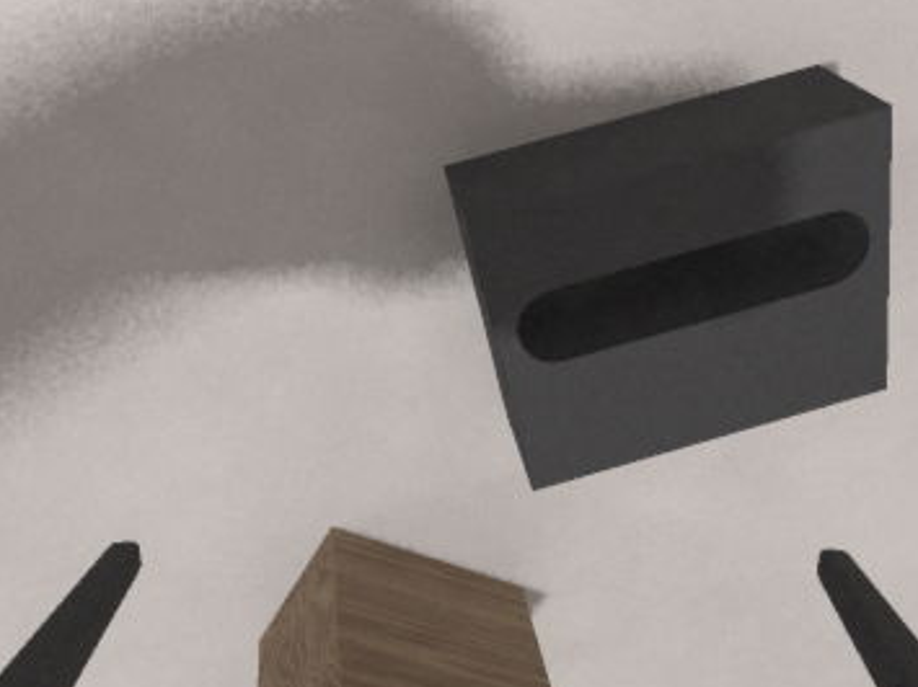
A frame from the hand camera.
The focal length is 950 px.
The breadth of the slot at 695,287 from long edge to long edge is 1.9 cm.
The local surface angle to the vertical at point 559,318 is 0°.
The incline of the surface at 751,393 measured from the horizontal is 0°.
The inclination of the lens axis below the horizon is 58°.
